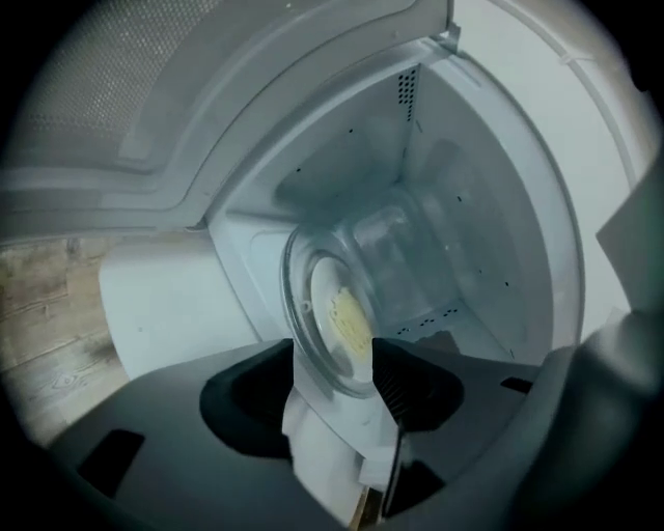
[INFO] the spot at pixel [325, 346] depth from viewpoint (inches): 5.1
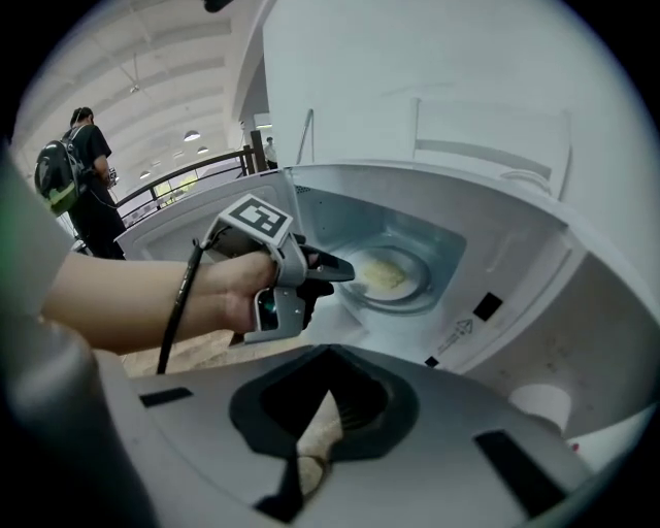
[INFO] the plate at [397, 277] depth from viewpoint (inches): 11.5
